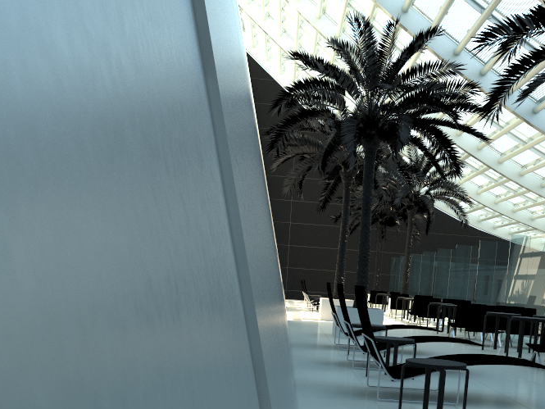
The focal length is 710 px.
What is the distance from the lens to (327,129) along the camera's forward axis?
2224 centimetres

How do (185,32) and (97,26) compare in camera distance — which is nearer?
(97,26)

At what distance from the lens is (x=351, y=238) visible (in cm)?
4025

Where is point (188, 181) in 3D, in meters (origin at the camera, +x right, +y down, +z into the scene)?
(-0.08, -0.02, 0.72)

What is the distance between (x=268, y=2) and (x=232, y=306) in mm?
33349

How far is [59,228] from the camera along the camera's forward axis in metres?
0.27

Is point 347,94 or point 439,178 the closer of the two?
point 439,178

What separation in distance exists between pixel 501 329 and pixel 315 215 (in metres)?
24.0

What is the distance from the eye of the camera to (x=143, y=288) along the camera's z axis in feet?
1.30

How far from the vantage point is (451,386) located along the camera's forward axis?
27.4ft

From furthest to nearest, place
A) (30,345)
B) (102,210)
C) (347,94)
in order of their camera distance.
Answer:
(347,94) → (102,210) → (30,345)

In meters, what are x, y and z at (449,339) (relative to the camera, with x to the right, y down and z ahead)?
(2.51, 1.87, 9.90)

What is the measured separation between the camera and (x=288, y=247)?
40.3 metres

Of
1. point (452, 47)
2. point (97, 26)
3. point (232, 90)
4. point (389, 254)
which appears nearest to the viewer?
point (97, 26)

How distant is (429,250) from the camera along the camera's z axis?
40.1m

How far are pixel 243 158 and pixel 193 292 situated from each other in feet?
4.92

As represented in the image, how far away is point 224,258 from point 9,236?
80 centimetres

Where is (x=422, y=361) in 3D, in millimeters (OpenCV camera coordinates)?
(1356, 1388, 6294)

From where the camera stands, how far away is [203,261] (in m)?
0.73

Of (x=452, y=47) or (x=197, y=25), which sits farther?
(x=452, y=47)

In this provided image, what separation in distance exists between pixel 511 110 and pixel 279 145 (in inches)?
379

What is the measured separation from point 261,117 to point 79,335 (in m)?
41.0

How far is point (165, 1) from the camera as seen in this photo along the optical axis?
0.82 m
